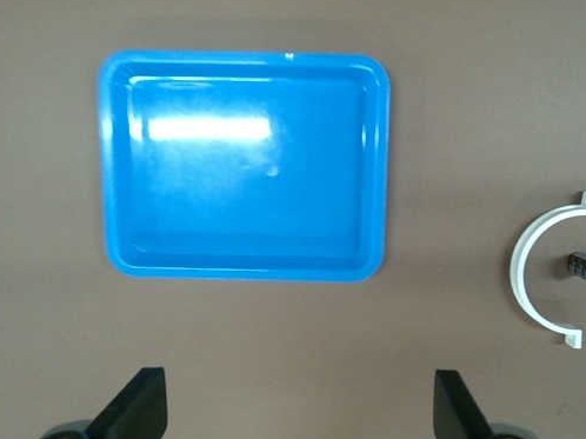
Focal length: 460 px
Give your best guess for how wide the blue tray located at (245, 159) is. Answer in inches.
13.2 in

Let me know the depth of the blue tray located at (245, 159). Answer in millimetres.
558 mm

